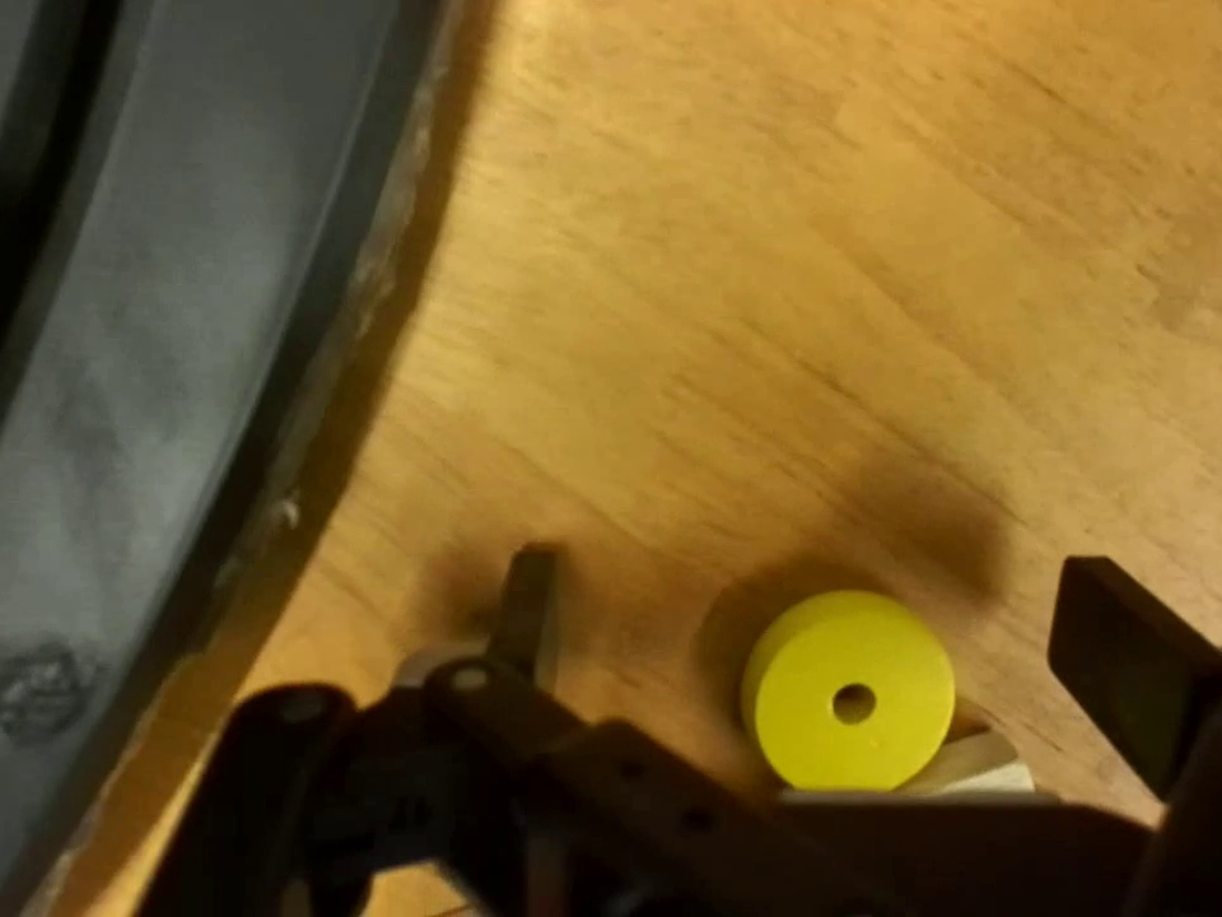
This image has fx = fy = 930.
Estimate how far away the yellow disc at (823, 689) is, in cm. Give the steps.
True size ≈ 3.7 cm
Opposite edges: (741, 688), (955, 691)
Size in pixels = √((955 - 741)² + (691 - 688)²) = 214 px
Distance from the camera = focal length × true size / size in pixels = 930 × 3.7 / 214 = 16.1 cm
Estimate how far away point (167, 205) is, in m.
0.110
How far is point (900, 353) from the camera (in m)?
0.160
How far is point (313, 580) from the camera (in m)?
0.159
